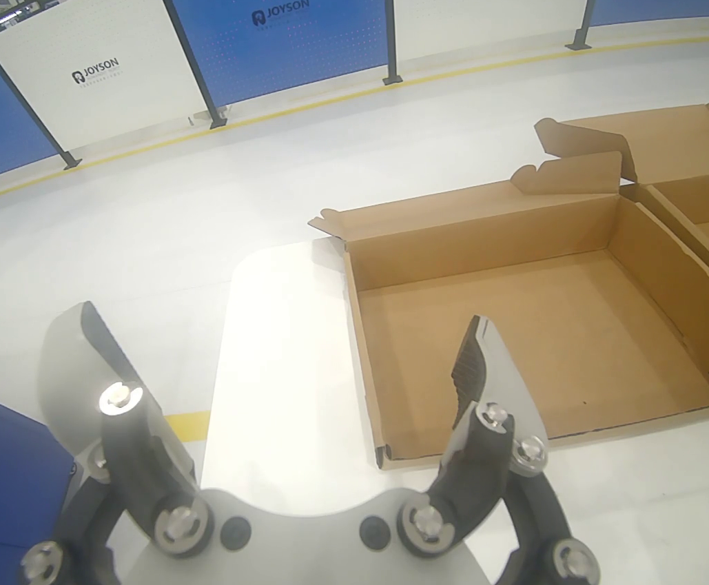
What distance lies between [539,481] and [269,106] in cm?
332.1

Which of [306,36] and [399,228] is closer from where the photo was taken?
[399,228]

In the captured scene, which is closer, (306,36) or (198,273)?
(198,273)

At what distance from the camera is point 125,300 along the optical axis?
1482 millimetres

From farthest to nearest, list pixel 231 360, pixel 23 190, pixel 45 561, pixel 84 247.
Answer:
pixel 23 190
pixel 84 247
pixel 231 360
pixel 45 561

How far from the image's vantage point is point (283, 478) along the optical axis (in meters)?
0.28

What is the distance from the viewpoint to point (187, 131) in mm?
2780

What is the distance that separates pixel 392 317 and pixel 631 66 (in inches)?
130.57

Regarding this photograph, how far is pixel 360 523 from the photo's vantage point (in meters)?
0.06

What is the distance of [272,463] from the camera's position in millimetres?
292

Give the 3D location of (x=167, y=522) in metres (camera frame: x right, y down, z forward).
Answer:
(-0.035, 0.044, 0.055)

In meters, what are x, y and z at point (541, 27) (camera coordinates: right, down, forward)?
(1.437, -2.029, 2.619)

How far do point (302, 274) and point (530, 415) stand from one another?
15.08 inches

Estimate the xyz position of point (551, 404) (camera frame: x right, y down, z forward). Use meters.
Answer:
(0.174, 0.100, 0.304)

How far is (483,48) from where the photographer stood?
2.74 metres

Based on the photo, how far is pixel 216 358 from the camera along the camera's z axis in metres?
1.23

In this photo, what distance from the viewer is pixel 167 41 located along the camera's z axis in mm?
2270

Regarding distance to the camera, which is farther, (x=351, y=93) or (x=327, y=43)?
(x=351, y=93)

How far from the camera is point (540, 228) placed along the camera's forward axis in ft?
1.31

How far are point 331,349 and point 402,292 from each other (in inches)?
4.33

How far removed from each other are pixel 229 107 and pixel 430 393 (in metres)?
3.31

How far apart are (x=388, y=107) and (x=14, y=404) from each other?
283.0 centimetres

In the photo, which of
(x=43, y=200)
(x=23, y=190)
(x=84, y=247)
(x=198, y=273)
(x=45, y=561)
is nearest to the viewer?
(x=45, y=561)
